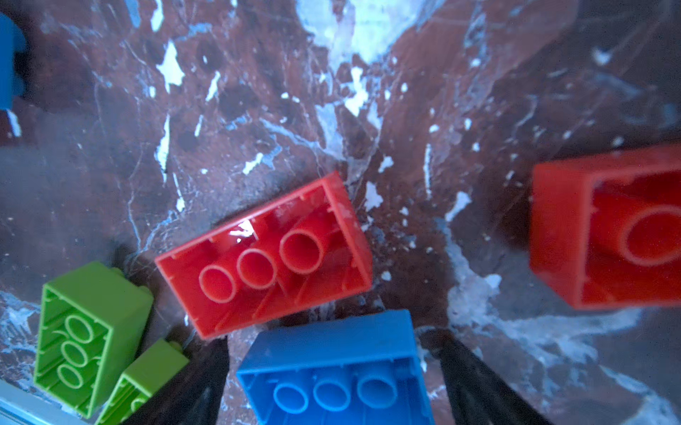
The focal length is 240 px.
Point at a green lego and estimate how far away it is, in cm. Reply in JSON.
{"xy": [95, 309], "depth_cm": 9.6}
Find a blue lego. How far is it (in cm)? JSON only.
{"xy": [337, 372], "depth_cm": 7.9}
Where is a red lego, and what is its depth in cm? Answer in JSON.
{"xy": [287, 259], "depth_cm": 7.0}
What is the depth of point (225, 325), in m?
0.084
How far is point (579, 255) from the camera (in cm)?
5.6
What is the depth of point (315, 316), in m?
0.103
